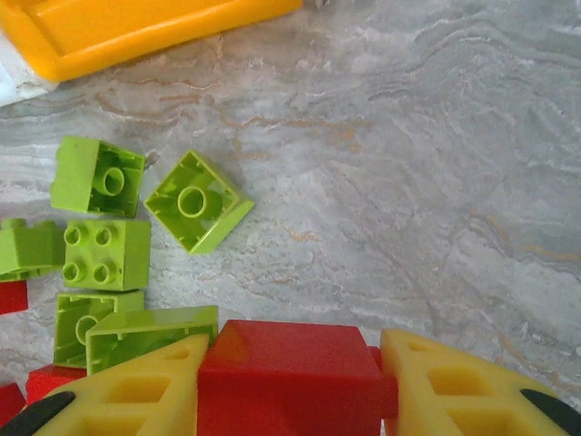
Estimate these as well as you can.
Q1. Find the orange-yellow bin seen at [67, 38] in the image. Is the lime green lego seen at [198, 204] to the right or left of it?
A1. Right.

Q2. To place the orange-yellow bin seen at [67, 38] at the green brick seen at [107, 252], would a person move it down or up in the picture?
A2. Down.

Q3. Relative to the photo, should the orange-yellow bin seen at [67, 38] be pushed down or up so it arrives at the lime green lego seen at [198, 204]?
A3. Down.

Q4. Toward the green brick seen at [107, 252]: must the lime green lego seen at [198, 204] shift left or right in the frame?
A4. Left.

